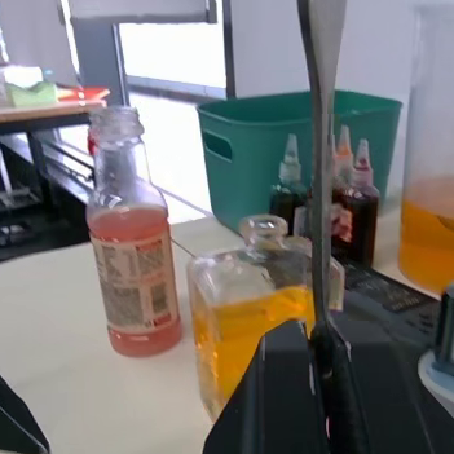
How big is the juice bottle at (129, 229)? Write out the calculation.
Actual size ≈ 19.1 cm
Opposite edges: (112, 107), (147, 354)
Apparent size = √((147 - 112)² + (354 - 107)²) = 249 px
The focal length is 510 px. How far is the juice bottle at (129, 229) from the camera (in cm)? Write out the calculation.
Distance from the camera = focal length × actual size / apparent size = 510 × 19.1 / 249 = 39.1 cm
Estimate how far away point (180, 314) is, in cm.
47.7
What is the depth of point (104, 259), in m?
0.383
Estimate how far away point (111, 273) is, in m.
0.385
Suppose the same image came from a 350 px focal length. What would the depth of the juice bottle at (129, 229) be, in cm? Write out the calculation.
Distance from the camera = focal length × actual size / apparent size = 350 × 19.1 / 249 = 26.8 cm
